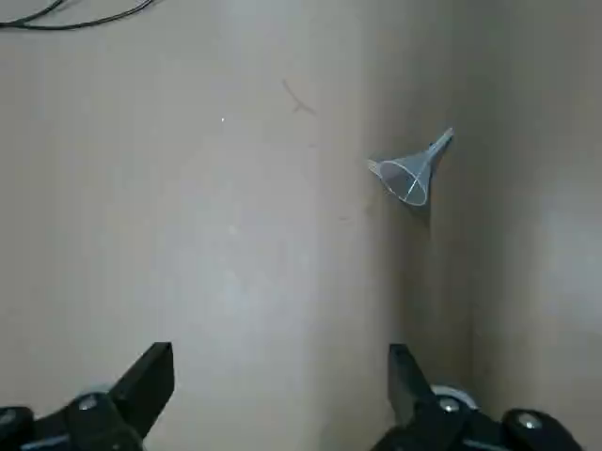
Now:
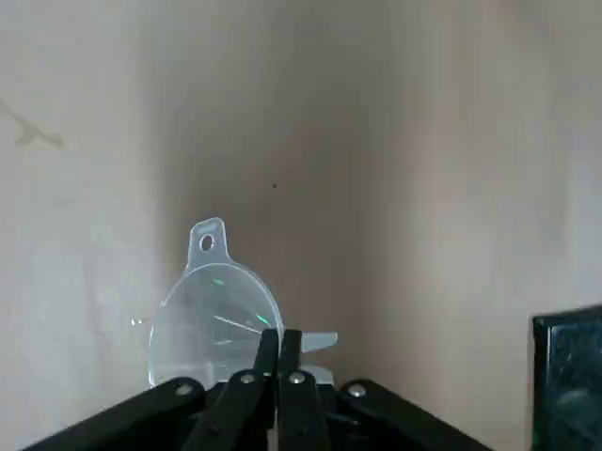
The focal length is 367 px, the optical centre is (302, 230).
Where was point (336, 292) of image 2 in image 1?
[464, 218]
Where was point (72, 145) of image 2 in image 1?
[320, 112]
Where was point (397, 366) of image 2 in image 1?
[503, 278]
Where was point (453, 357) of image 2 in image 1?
[549, 280]
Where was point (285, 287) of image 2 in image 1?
[431, 210]
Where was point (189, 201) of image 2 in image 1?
[379, 149]
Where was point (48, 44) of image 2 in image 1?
[316, 57]
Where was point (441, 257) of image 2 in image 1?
[546, 204]
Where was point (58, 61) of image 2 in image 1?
[320, 66]
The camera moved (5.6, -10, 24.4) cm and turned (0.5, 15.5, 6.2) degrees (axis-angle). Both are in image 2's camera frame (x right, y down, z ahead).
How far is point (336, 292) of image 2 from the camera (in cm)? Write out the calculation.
Same point in image 1: (464, 218)
Lens distortion: small
With the camera's turn undone = (464, 218) rotated by (-0.5, -15.5, -6.2) degrees = (354, 211)
Shift in y = 211 - 292 = -81 px
Pixels from centre = 211 - 230 = -19 px
Depth = (focal length * move down - pixels from centre * move ahead) / shift = (367 * (-10) - (-19) * 24.4) / (-81) = (-3670 - (-463.6)) / (-81) = -3206.4 / (-81) = 39.6 cm
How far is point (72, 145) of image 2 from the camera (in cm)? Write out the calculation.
Same point in image 1: (320, 112)
Lens distortion: small
With the camera's turn undone = (320, 112) rotated by (-0.5, -15.5, -6.2) degrees = (206, 116)
Shift in x = 206 - 72 = 134 px
Pixels from centre = 206 - 302 = -96 px
Depth = (focal length * move right - pixels from centre * move ahead) / shift = (367 * 5.6 - (-96) * 24.4) / 134 = (2055.2 - (-2342.4)) / 134 = 4397.6 / 134 = 32.8 cm
